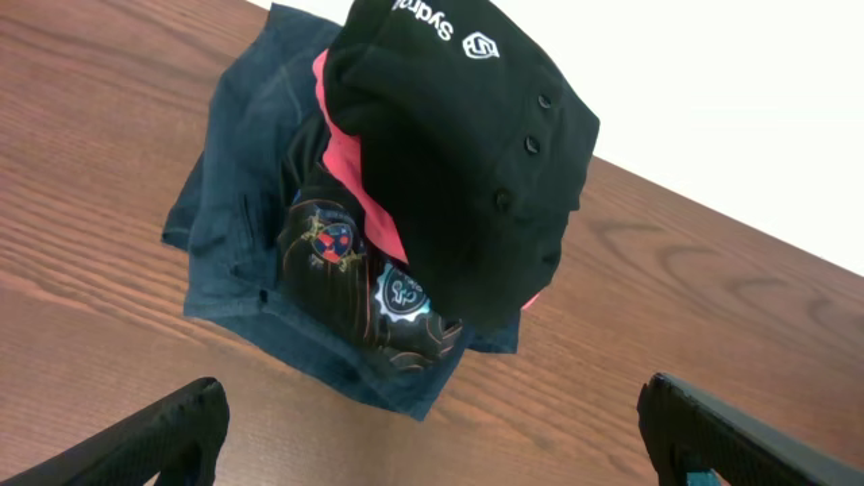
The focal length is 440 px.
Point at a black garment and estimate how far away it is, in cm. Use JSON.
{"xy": [461, 107], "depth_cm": 25.5}
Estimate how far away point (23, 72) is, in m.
0.378
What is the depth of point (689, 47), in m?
0.389
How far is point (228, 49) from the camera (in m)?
0.447
